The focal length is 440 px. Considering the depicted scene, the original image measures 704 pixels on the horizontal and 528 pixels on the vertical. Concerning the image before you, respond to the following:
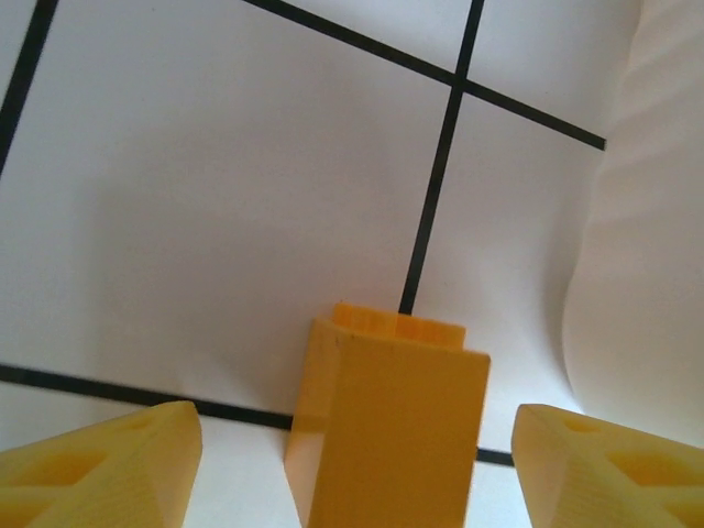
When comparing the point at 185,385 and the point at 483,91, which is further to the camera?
the point at 483,91

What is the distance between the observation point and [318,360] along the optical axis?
0.096 metres

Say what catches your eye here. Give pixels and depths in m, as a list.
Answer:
- yellow brick (385, 429): 0.082 m

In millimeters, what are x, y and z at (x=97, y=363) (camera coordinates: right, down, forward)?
(-56, 22, 96)

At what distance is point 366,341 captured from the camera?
81 millimetres

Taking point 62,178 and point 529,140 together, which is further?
point 529,140

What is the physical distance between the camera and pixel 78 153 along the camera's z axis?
9.6 centimetres

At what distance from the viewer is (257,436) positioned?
0.345 ft

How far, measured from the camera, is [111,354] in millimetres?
97

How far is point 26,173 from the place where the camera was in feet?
0.306

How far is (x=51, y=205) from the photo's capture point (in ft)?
0.309

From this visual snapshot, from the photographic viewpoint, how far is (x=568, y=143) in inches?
5.16

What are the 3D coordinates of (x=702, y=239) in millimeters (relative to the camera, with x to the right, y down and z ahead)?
(70, -5, 85)

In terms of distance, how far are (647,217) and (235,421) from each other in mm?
109

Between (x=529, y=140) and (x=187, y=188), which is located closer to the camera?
(x=187, y=188)

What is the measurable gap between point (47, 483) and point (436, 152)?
109mm

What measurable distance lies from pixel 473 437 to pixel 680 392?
0.043 m

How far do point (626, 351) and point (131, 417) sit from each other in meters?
0.109
